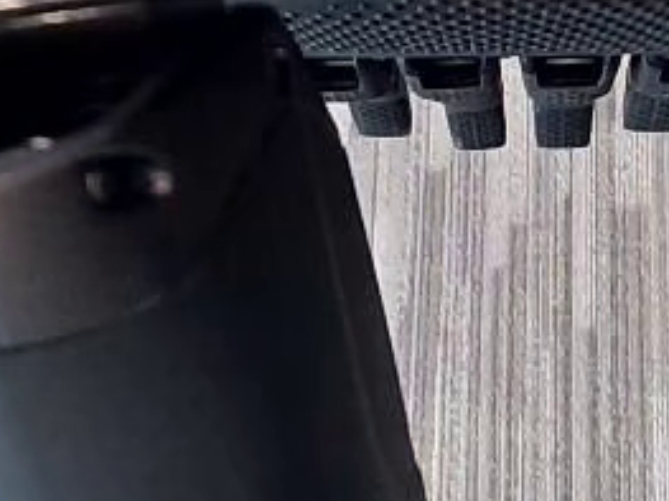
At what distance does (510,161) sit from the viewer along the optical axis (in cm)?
68.1

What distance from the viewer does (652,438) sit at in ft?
1.859

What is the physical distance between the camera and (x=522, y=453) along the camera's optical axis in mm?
618

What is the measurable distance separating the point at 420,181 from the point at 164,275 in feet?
2.251

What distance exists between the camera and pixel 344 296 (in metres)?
0.058

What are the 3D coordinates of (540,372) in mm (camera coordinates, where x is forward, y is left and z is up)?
(624, -173, -104)

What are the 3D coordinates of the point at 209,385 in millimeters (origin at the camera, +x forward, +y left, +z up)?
(51, 8, -9)

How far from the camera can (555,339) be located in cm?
62.3

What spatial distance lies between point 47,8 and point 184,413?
0.98 inches

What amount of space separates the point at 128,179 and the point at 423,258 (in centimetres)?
66.7

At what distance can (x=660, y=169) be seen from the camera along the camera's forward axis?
1.991 ft

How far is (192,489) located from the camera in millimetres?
52

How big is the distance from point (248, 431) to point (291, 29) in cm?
2.8

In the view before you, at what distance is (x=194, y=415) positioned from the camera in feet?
0.166

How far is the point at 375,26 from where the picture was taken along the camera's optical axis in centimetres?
6.1

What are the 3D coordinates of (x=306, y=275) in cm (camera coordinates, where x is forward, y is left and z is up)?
(5.5, 0.2, -0.2)
